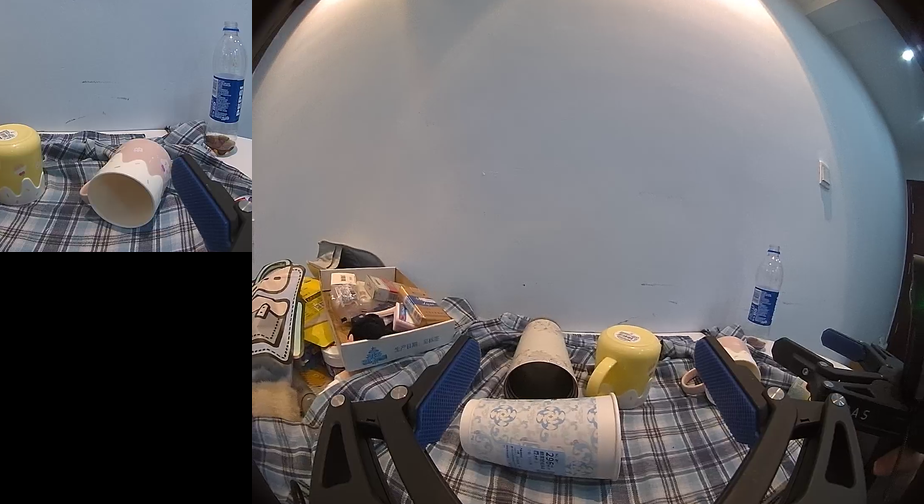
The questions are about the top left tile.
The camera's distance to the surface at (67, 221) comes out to 27.1 centimetres.
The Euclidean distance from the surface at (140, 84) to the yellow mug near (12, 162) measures 31.9 centimetres.
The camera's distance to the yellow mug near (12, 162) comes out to 25.8 centimetres.
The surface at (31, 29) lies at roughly 41.0 centimetres from the camera.
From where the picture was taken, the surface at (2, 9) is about 38.2 centimetres away.
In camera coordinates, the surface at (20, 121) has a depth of 48.6 centimetres.
